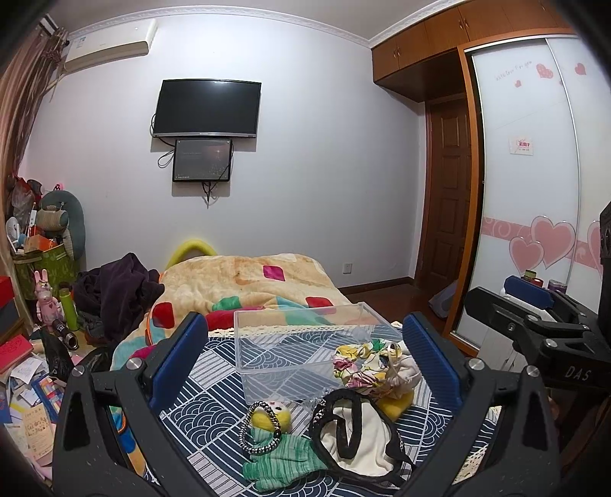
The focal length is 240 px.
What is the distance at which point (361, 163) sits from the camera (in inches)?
74.79

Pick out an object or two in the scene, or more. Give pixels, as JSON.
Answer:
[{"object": "clear box", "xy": [306, 344]}]

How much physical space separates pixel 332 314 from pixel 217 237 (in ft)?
4.288

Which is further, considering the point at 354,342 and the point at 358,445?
the point at 354,342

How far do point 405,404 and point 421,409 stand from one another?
0.048 m

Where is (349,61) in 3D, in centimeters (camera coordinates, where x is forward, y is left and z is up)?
(162.5, -39.2, 169.8)

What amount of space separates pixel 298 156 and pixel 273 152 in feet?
0.646

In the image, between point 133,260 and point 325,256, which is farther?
point 325,256

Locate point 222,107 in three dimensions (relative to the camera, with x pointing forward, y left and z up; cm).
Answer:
(130.9, 56.1, 94.0)

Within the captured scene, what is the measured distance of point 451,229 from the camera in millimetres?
1891

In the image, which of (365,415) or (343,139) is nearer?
(365,415)

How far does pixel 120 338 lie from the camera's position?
21.40 inches

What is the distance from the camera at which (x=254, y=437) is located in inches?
7.45

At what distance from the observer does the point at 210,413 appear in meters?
0.232

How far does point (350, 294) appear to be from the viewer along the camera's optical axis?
6.992 ft

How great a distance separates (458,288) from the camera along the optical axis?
1223 mm

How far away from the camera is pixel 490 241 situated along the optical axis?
1046 millimetres

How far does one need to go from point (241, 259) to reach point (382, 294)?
1636 mm
